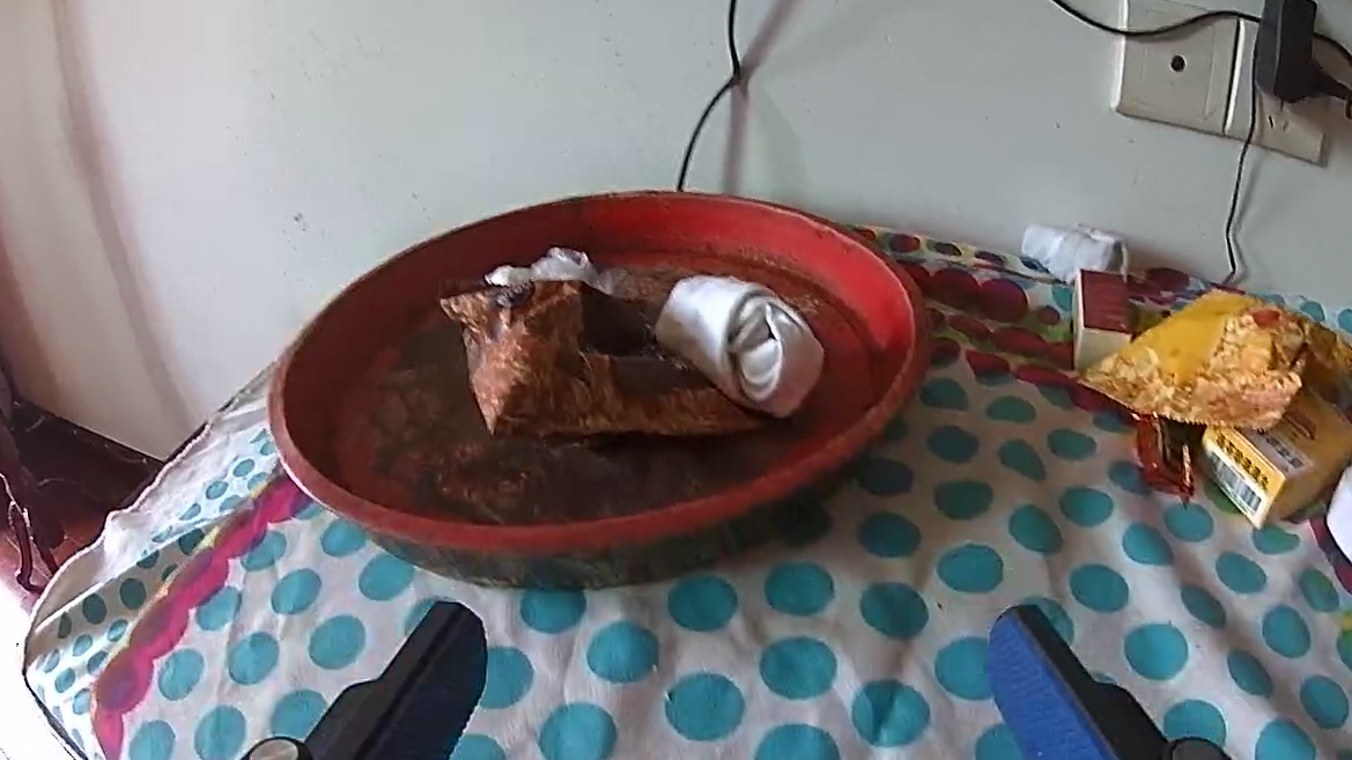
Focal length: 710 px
Q1. Which side should I shove the red sachet @ (1164,452) from, left or right, so it slides out of the frame across the closer side edge?
A1. left

Q2. Measured horizontally, which side edge of the photo is a longer distance from the red sachet @ (1164,452): left or right?
A2. left

Q3. If you scanned the image starting at its left edge, which would you reach last, the rolled white sock @ (740,344) or the yellow foil wrapper @ (1223,349)?
A3. the yellow foil wrapper

Q4. If a robot sorting these two by position mixed up its rule and ordered them left-to-right instead of right-to-left, which comes first, the brown patterned packet @ (562,368) or the yellow foil wrapper @ (1223,349)?
A4. the brown patterned packet

Q5. Suppose a camera move to centre the yellow box @ (1285,459) is too large. Which side of centre will the yellow box @ (1285,459) end up on, right or left?
A5. left

